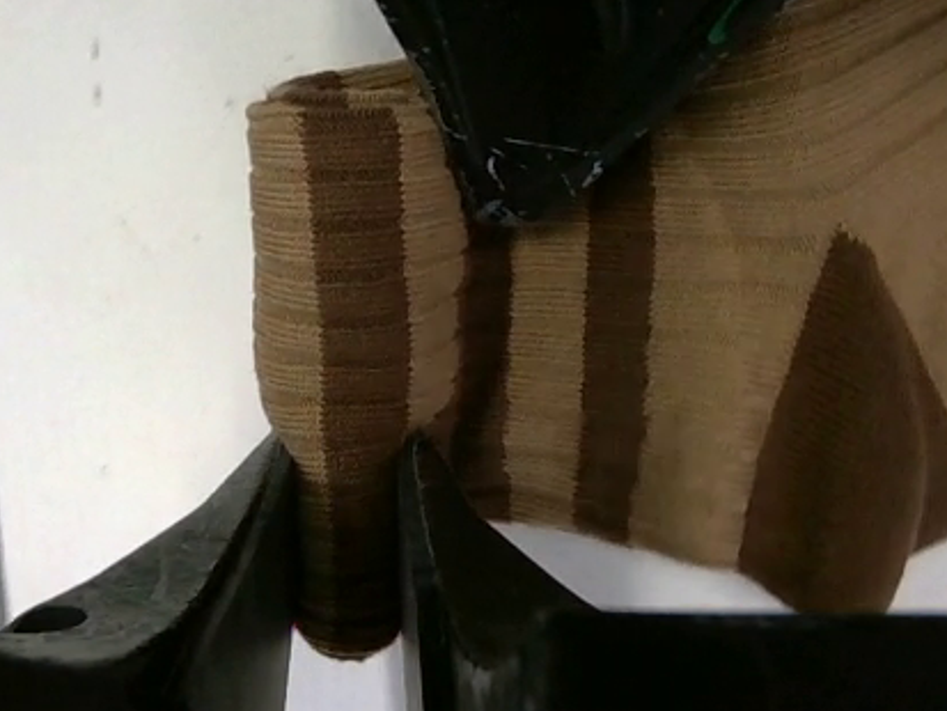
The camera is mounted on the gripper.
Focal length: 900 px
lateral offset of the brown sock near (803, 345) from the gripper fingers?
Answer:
Right: 68 mm.
